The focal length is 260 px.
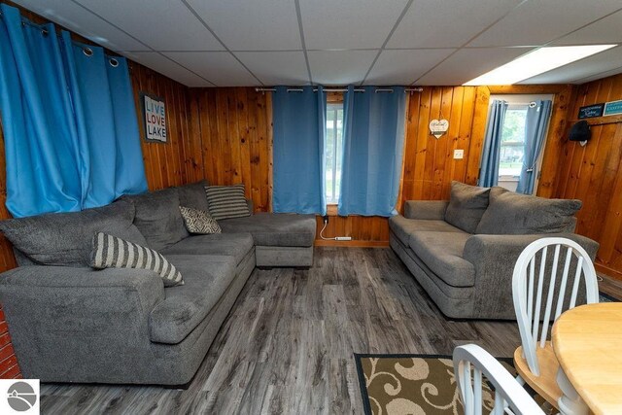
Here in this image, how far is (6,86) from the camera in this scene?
4.72 feet

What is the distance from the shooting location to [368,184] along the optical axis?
3.48 meters

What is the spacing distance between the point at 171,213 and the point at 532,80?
13.7 feet

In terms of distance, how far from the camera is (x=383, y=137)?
11.1 ft

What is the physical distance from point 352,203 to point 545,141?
2.57 m

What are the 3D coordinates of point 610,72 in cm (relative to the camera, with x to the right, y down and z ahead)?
(311, -140, 271)

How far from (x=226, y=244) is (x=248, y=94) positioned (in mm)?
2057

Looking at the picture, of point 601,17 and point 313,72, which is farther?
point 313,72

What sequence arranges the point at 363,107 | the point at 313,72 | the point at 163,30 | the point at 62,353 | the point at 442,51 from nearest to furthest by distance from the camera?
the point at 62,353, the point at 163,30, the point at 442,51, the point at 313,72, the point at 363,107

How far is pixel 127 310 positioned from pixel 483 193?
3241mm

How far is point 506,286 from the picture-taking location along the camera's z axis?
78.5 inches

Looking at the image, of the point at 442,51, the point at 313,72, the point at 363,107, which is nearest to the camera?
the point at 442,51

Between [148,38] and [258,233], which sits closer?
[148,38]

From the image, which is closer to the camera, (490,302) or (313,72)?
(490,302)

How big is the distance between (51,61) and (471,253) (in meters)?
3.23

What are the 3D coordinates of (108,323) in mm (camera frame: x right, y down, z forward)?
(-1065, 608, 1371)

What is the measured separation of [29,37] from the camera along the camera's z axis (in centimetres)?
155

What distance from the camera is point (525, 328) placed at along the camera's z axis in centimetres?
96

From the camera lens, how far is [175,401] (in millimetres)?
1418

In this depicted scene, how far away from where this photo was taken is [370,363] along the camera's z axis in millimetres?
1666

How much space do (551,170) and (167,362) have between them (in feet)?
15.0

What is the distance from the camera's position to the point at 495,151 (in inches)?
131

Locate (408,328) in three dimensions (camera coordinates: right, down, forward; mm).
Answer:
(753, 936, 2012)
